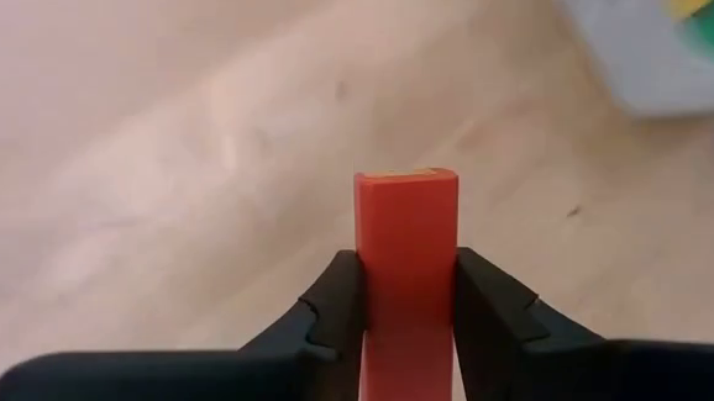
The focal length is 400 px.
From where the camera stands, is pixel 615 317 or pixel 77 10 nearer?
pixel 77 10

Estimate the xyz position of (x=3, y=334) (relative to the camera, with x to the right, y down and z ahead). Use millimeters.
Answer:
(-152, 58, 170)

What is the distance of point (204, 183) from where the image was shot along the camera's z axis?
18.7cm

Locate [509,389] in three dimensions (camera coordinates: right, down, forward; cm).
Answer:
(2.4, 3.0, 6.2)

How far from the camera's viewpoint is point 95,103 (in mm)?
177

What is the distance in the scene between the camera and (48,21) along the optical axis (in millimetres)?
173

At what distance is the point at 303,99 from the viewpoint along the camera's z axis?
196mm

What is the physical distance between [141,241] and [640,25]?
0.27 meters

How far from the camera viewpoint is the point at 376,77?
8.02 inches

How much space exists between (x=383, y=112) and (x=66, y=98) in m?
0.14

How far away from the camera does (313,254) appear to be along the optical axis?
197 millimetres

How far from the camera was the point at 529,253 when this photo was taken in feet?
0.73

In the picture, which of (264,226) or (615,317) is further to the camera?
(615,317)

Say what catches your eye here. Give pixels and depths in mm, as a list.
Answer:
- red-orange bar block (407, 288): 94 mm

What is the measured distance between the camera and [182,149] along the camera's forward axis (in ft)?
0.61

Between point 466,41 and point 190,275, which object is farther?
point 466,41

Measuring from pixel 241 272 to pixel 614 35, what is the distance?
0.24 m

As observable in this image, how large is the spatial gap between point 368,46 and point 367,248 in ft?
0.46
